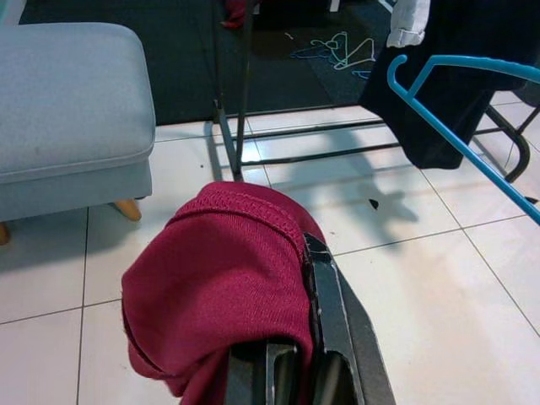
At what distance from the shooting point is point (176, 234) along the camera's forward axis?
91 mm

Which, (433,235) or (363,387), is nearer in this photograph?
(363,387)

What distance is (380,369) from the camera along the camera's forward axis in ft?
0.208

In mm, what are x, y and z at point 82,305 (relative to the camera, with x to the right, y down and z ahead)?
(-468, 253, 825)

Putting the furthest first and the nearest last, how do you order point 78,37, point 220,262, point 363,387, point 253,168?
point 253,168 > point 78,37 > point 220,262 > point 363,387

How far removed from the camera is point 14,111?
0.680 metres

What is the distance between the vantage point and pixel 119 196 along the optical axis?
32.26 inches

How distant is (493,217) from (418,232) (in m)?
0.298

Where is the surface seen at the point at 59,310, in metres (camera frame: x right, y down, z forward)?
(-0.517, 0.262, 0.813)

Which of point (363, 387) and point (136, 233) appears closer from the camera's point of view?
point (363, 387)

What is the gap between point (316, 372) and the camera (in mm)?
64

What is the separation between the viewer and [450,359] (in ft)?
2.737

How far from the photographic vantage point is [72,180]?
0.709 meters

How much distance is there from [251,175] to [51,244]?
603 millimetres

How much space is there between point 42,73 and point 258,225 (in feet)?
2.979

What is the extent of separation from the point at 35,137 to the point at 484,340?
1142 millimetres

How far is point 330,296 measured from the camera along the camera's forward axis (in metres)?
0.074

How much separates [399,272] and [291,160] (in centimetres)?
49.3

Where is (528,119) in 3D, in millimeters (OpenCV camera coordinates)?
(870, -281, 1147)

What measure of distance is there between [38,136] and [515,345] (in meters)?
1.217

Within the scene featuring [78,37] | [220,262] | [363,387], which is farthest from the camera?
[78,37]

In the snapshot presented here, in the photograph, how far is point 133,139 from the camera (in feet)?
2.283

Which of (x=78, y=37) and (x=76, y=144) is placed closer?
(x=76, y=144)
